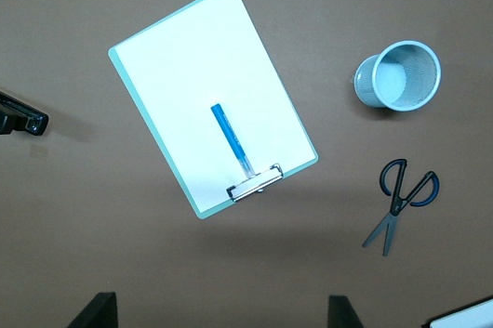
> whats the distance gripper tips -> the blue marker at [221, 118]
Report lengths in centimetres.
42.9cm
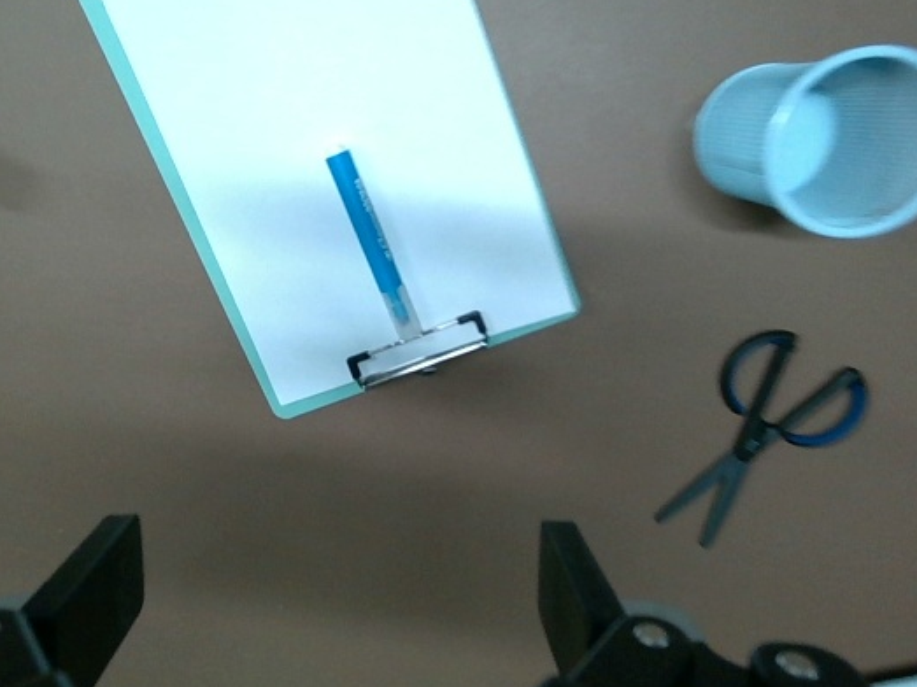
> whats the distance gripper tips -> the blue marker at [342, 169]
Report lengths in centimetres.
29.2cm
